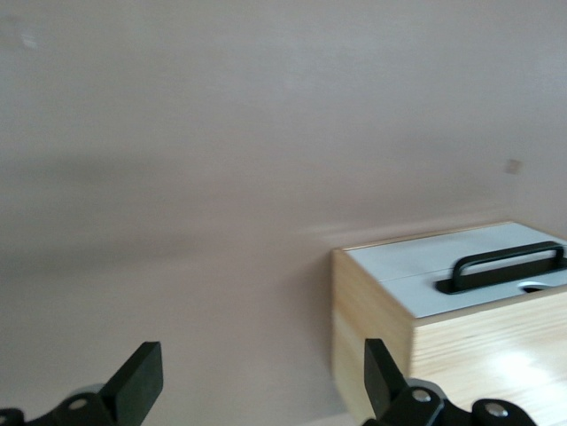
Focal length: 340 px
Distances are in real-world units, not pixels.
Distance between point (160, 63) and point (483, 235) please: 51.5 cm
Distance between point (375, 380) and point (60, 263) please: 42.2 cm
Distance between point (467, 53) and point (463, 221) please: 25.7 cm
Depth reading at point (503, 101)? 51.7 cm
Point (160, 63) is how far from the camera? 38.0 cm
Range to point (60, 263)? 41.6 cm
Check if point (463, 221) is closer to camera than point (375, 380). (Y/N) N
